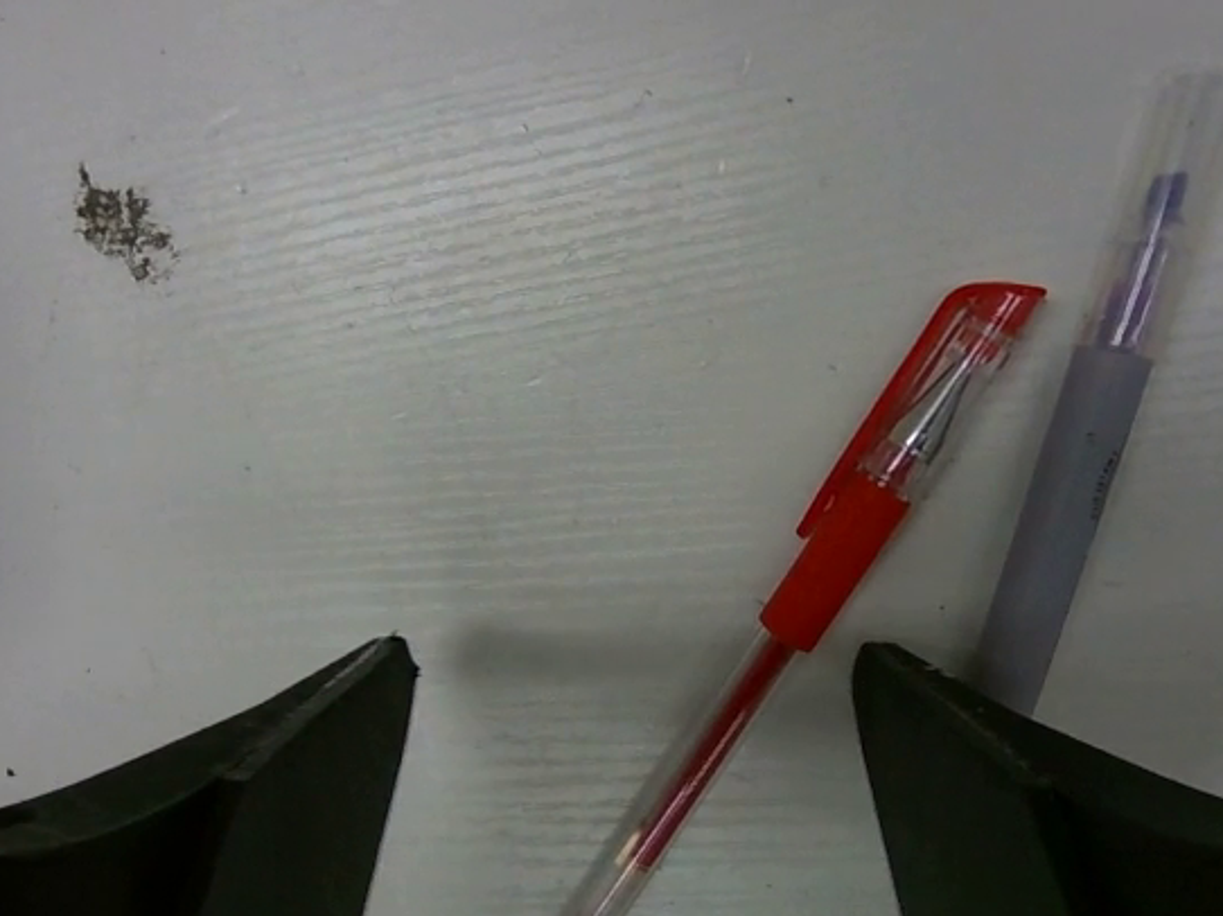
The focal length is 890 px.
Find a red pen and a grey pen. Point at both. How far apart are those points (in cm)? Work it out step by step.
Red pen: pixel (878, 474), depth ≈ 13.9 cm
Grey pen: pixel (1201, 102), depth ≈ 12.6 cm
Difference across the image ≈ 6.8 cm
Depth difference = 13.9 − 12.6 = 1.3 cm
Distance = √(difference across the image² + depth difference²) = √(6.8² + 1.3²) = 6.9 cm
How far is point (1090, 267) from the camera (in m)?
0.133
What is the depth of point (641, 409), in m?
0.149
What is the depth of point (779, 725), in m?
0.155
